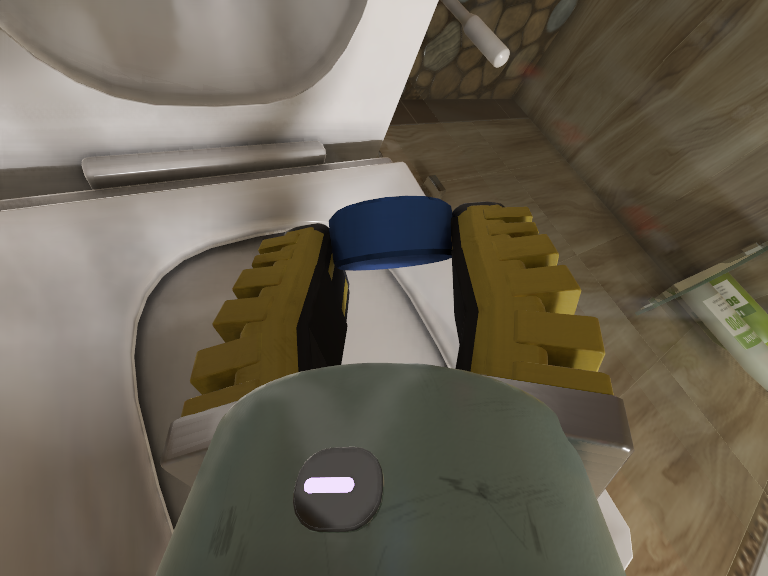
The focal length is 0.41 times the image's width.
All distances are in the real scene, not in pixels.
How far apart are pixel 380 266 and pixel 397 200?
0.033m

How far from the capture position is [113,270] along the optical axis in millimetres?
218

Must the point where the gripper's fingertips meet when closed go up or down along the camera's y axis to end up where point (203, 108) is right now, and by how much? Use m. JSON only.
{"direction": "up", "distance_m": 0.136}

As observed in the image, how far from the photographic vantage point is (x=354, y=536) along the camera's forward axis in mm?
32

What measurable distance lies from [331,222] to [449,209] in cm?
3.9

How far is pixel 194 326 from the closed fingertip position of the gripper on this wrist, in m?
0.188

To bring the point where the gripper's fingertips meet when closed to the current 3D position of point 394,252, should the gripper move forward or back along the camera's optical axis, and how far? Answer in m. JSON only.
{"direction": "back", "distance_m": 0.020}

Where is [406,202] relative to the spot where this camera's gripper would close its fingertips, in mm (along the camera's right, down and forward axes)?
(3, -19, -19)

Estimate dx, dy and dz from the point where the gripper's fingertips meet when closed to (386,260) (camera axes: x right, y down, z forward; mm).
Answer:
(-3, -2, -11)

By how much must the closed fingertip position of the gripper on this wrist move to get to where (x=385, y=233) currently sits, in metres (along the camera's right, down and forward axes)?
(-0.003, -0.009, -0.020)

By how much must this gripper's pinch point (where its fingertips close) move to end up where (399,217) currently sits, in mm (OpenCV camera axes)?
(1, -14, -20)

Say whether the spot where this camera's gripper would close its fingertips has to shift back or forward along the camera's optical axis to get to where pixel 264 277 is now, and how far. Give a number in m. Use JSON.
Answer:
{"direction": "back", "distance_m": 0.021}

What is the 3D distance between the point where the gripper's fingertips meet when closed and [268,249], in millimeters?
43

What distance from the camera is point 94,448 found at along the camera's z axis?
17.8 centimetres

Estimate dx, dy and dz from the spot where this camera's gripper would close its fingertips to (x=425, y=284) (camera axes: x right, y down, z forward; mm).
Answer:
(34, 3, 188)

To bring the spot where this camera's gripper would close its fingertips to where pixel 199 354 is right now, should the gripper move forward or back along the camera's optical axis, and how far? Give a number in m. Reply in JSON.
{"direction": "back", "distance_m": 0.040}

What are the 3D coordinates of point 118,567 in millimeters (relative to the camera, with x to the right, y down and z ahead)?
(-129, 136, 163)

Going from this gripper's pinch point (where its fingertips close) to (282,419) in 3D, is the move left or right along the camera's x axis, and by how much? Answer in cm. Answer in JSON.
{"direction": "left", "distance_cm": 1.7}

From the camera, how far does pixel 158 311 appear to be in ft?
0.773

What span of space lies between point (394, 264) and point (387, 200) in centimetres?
3.0
